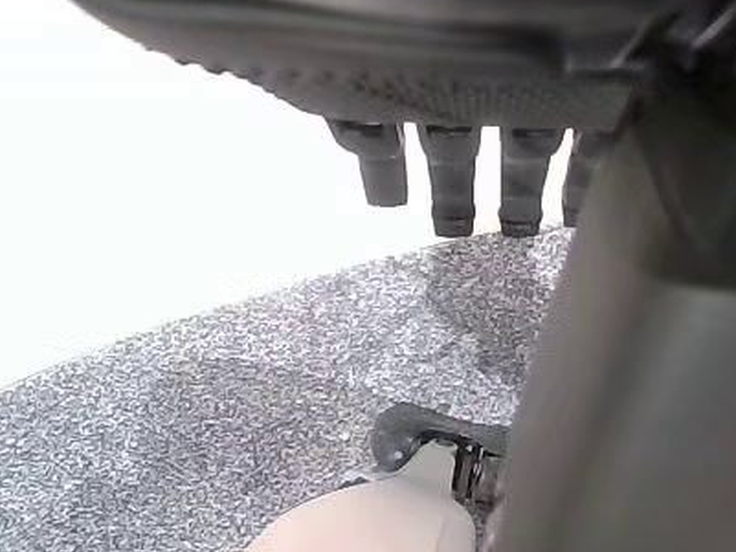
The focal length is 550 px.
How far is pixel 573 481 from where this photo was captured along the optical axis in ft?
0.252

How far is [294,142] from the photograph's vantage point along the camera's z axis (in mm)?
556

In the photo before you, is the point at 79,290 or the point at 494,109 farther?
the point at 79,290

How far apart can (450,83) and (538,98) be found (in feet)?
0.041

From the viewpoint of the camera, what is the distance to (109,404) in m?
0.558

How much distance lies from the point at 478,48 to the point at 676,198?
3.0cm

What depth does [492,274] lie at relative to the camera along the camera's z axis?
515 mm

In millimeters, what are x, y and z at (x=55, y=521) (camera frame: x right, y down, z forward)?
(-268, 216, 555)

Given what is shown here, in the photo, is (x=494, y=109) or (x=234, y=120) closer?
(x=494, y=109)

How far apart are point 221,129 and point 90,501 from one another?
1.167ft

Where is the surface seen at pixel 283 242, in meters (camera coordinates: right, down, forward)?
(-0.077, -0.031, 0.549)

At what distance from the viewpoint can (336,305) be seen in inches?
21.08

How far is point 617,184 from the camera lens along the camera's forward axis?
69 mm

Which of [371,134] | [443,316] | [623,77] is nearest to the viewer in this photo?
[623,77]

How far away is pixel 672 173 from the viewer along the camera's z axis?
6.2 centimetres

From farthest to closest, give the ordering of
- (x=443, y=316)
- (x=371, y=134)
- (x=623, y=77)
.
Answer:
1. (x=443, y=316)
2. (x=371, y=134)
3. (x=623, y=77)

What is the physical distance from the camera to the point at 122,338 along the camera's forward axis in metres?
0.563

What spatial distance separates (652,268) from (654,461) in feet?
0.084

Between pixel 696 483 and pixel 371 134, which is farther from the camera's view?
pixel 371 134

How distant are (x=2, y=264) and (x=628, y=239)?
2.078 ft

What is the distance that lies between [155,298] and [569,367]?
1.751 ft

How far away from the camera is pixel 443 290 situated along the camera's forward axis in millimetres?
521

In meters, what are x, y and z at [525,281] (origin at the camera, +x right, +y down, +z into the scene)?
(0.149, 0.006, 0.509)
